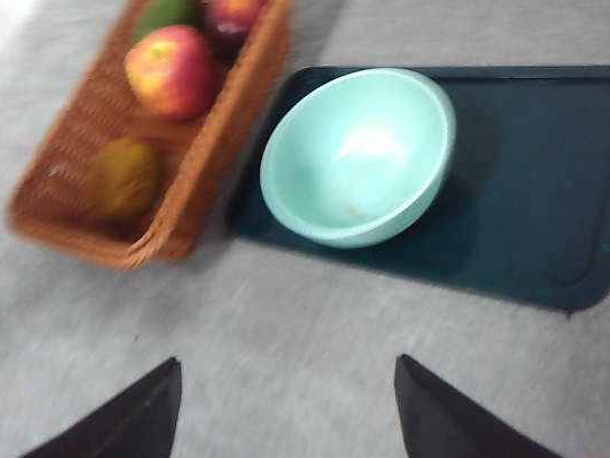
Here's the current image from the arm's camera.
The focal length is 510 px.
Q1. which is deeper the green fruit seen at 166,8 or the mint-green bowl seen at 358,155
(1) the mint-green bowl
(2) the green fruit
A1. (2)

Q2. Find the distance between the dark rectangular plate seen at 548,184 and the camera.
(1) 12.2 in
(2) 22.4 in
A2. (1)

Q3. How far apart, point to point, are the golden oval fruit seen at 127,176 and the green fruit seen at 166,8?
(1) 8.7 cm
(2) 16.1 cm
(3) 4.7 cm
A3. (2)

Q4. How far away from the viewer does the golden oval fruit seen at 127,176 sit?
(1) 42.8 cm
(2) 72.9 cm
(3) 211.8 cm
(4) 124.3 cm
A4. (1)

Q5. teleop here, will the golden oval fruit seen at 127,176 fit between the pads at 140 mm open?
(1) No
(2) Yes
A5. (2)

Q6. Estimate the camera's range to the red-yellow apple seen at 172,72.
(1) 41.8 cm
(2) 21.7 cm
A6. (1)

